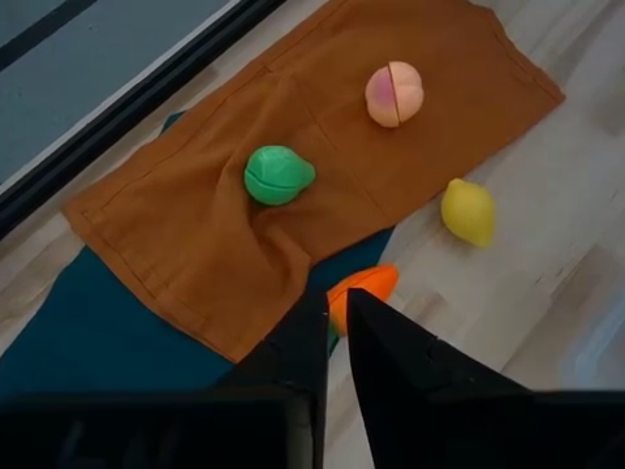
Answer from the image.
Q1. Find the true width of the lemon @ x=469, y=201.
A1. 1.7 in

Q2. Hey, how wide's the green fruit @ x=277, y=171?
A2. 2.0 in

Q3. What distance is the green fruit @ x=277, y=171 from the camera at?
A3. 13.5 in

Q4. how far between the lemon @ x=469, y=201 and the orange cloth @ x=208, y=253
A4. 8.6 in

